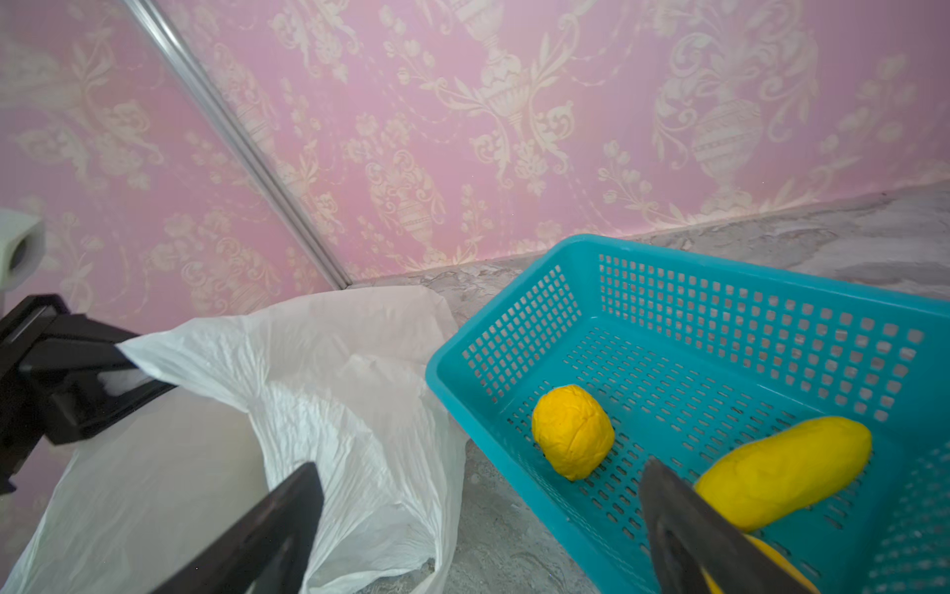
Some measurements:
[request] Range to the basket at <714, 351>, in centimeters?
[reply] That's 33.7 cm.
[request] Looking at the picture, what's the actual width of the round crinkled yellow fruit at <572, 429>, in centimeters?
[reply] My estimate is 6.5 cm.
